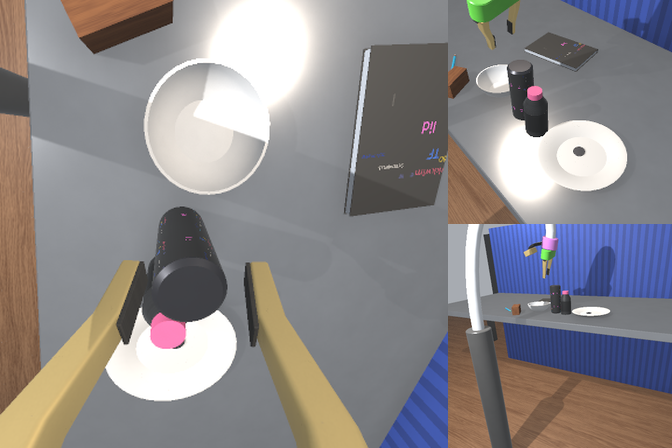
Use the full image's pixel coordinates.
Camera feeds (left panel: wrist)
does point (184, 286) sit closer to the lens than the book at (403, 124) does Yes.
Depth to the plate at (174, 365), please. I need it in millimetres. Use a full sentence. The estimated depth of the plate at (174, 365) from the camera is 355 mm.
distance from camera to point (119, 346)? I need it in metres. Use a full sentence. From the viewpoint of this photo, point (119, 346) is 0.31 m away.
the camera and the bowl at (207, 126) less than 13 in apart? Yes.
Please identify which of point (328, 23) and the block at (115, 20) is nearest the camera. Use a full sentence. For point (328, 23) versus the block at (115, 20), closer to the camera is the block at (115, 20).
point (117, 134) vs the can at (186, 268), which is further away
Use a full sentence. Between point (117, 134) and the can at (186, 268), the more distant from the lens is point (117, 134).
